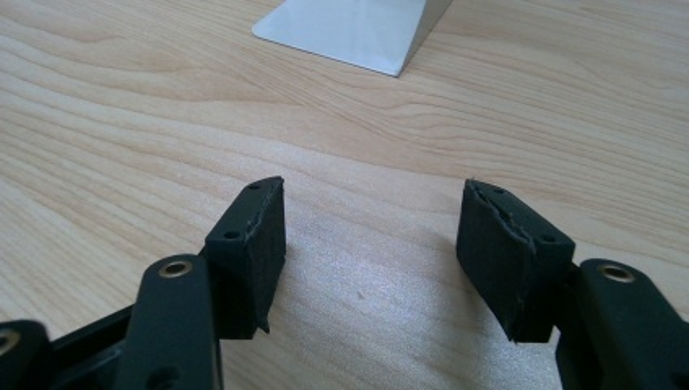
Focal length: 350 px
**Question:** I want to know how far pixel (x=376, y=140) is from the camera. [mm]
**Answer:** From the viewpoint of this photo, pixel (x=376, y=140) is 136 mm away.

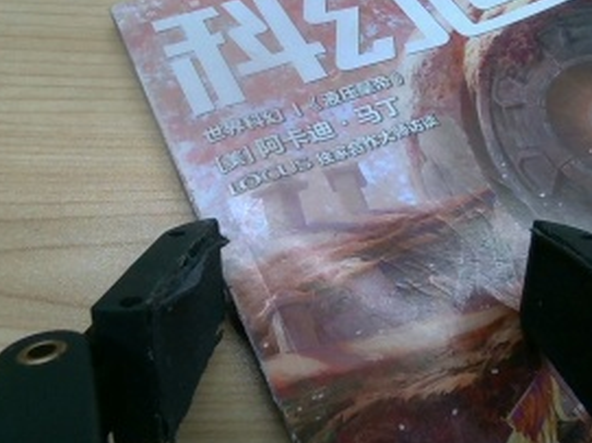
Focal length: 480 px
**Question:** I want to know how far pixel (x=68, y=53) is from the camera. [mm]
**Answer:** From the viewpoint of this photo, pixel (x=68, y=53) is 149 mm away.

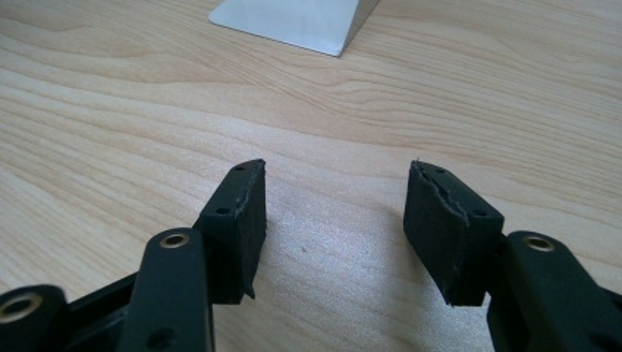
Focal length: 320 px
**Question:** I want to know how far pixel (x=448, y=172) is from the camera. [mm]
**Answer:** From the viewpoint of this photo, pixel (x=448, y=172) is 86 mm away.

